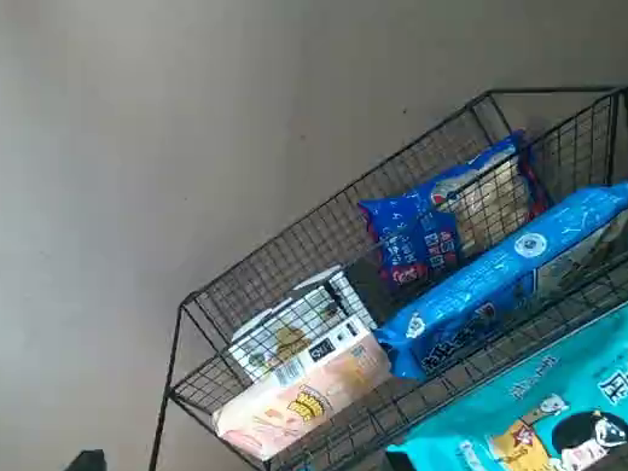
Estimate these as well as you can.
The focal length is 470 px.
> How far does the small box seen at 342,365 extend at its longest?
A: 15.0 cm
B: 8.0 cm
A: 15.0 cm
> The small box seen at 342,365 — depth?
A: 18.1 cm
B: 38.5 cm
B: 38.5 cm
